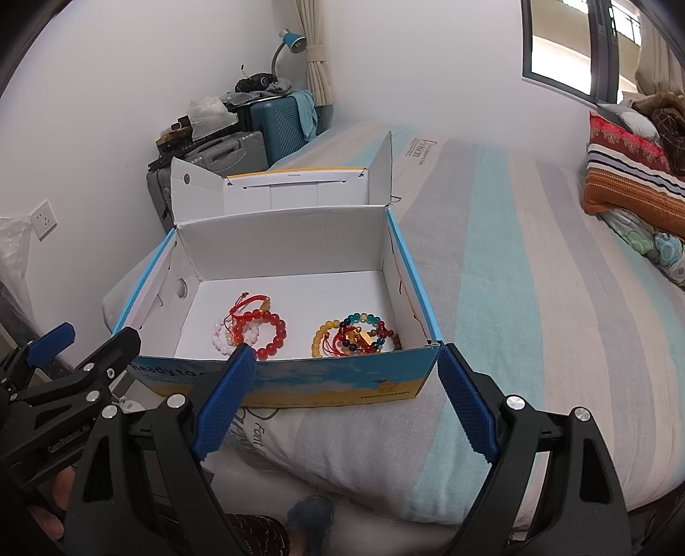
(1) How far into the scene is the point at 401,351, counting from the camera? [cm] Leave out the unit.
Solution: 20
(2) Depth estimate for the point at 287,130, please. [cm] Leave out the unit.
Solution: 100
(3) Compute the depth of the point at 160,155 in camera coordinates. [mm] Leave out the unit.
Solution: 722
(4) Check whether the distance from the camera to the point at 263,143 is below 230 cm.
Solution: yep
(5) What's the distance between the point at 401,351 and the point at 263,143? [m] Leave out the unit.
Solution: 1.01
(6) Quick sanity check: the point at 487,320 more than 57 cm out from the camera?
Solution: nope
